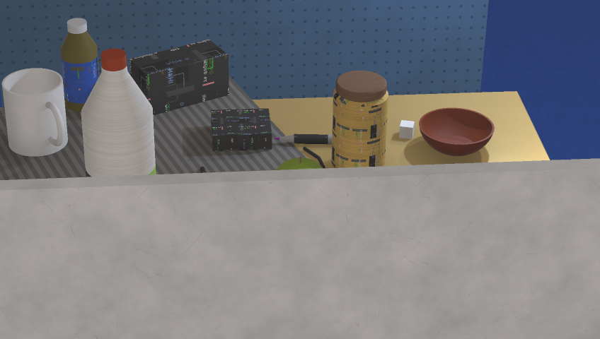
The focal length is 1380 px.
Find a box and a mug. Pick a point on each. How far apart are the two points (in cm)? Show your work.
Box: at (182, 75), depth ≈ 216.7 cm
Mug: at (35, 111), depth ≈ 202.1 cm
Difference across the image ≈ 21.3 cm
Depth difference = 216.7 - 202.1 = 14.6 cm
Total distance = sqrt(difference across the image^2 + depth difference^2) = sqrt(21.3^2 + 14.6^2) = 25.8 cm
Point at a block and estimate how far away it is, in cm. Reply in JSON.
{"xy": [406, 129], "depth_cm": 211.2}
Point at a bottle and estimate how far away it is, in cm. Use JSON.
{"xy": [78, 64], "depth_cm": 213.6}
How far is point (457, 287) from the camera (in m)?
1.51
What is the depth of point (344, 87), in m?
1.95
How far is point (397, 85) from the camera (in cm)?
256.3
